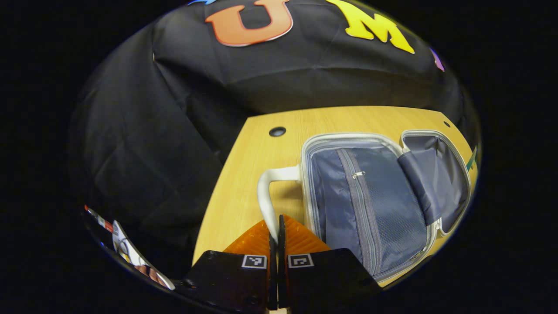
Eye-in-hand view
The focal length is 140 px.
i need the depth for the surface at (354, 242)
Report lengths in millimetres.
118 mm
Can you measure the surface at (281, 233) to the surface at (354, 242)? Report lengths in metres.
0.099 m
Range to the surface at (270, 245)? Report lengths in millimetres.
84 mm
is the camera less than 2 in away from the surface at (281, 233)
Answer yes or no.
No
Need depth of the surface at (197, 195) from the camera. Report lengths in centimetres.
47.2 cm
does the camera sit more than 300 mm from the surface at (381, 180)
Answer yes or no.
No
